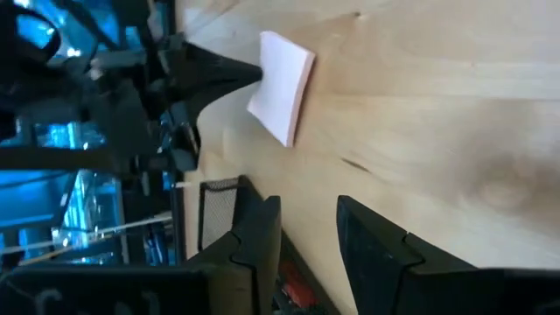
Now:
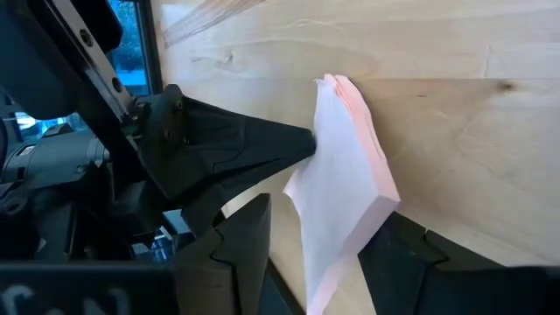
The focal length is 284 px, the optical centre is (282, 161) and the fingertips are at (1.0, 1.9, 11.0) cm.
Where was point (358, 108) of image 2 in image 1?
[286, 40]
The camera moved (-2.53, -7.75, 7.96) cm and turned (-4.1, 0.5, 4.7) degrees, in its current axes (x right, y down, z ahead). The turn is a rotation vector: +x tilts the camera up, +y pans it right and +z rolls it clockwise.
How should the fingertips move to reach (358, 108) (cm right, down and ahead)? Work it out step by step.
In image 1: (286, 40)
Lens distortion: small
Without the rotation = (286, 40) rotated by (4.1, -0.5, -4.7) degrees = (272, 15)
Parallax in y = 15 − 108 = -93 px
Pixels from centre = 15 − 161 = -146 px
Depth = (focal length × move down − pixels from centre × move ahead) ÷ parallax = (284 × (-7.75) − (-146) × 7.96) ÷ (-93) = (-2201 − (-1162.16)) ÷ (-93) = -1038.84 ÷ (-93) = 11.2 cm
Right of the camera = (x − centre x) × depth ÷ focal length = (358 − 282) × 11.2 ÷ 284 = 3.0 cm
Down from the camera = (y − centre y) × depth ÷ focal length = (108 − 161) × 11.2 ÷ 284 = -2.1 cm
From the fingertips = (right, down, depth) − fingertips = (3.0, -2.1, 11.2) − (1.0, 1.9, 11.0) = (2.0, -4.0, 0.2) cm
Between the fingers? no
